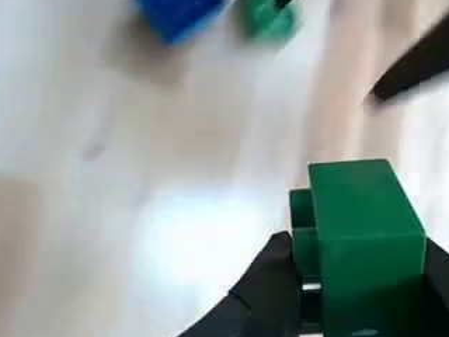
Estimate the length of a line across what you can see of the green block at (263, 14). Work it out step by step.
Real size ≈ 3.7 cm
Endpoints: (239, 14), (296, 14)
Size in pixels = 296 − 239 = 57 px
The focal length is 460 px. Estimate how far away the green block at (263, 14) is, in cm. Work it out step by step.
Depth = focal length × real size ÷ size in pixels = 460 × 3.7 ÷ 57 = 29.9 cm
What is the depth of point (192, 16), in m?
0.267
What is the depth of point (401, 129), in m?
0.358
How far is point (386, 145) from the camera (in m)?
0.348
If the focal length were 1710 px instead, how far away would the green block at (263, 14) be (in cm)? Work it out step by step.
Depth = focal length × real size ÷ size in pixels = 1710 × 3.7 ÷ 57 = 111.0 cm
